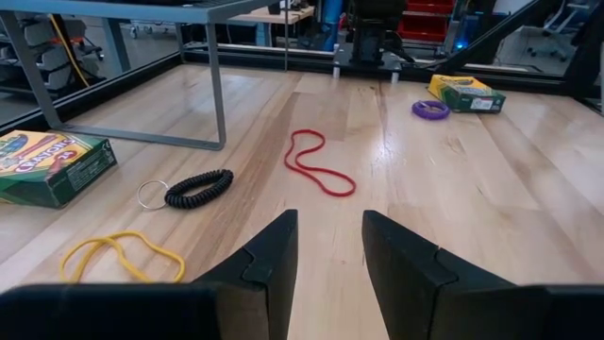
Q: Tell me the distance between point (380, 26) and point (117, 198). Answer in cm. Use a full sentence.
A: The direct distance between point (380, 26) and point (117, 198) works out to 48.6 cm.
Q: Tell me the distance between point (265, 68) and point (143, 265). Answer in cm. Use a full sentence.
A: The direct distance between point (265, 68) and point (143, 265) works out to 47.8 cm.
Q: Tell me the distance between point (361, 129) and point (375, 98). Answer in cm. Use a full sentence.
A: The direct distance between point (361, 129) and point (375, 98) works out to 11.8 cm.
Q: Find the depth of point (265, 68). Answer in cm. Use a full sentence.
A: Seen from the camera, point (265, 68) lies at a depth of 59.7 cm.
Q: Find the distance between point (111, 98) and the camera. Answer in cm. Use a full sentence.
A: Looking through the camera, point (111, 98) is about 43.9 cm away.
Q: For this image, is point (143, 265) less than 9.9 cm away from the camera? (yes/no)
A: No.
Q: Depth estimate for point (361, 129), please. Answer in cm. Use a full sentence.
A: From the viewpoint of this photo, point (361, 129) is 38.6 cm away.
